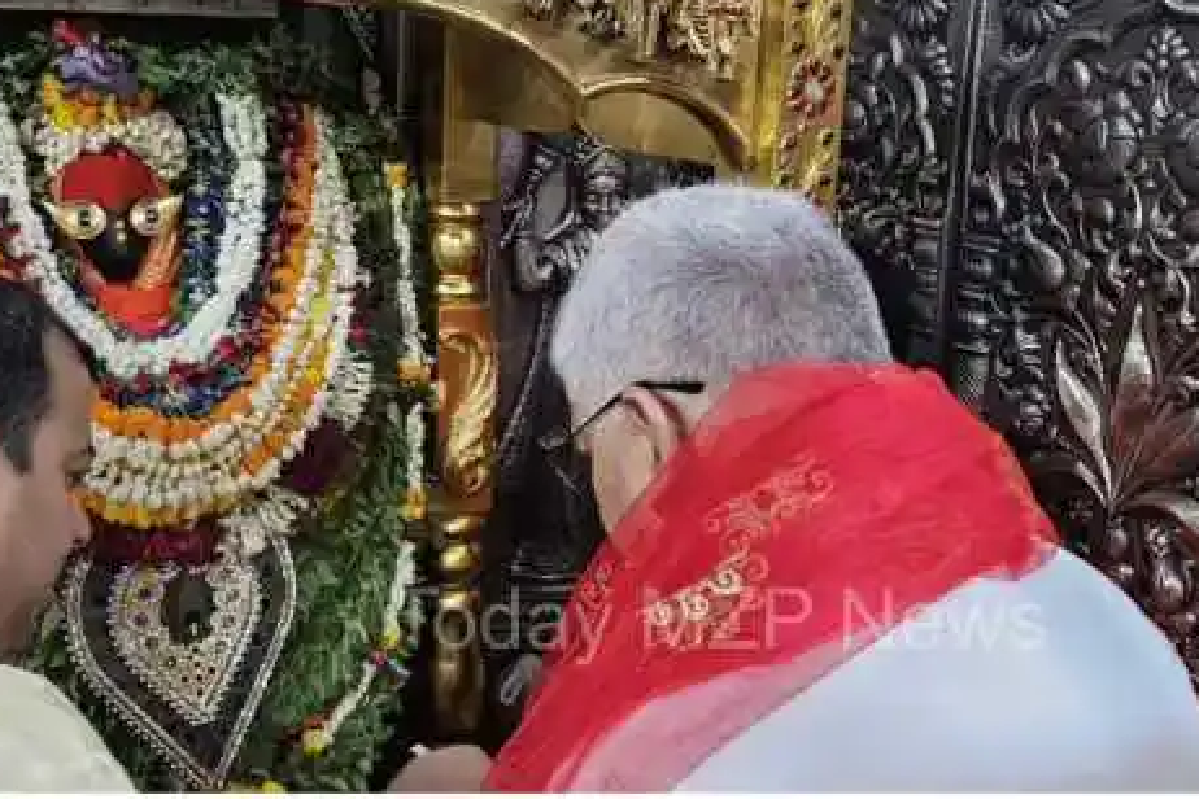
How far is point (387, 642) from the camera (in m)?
1.91
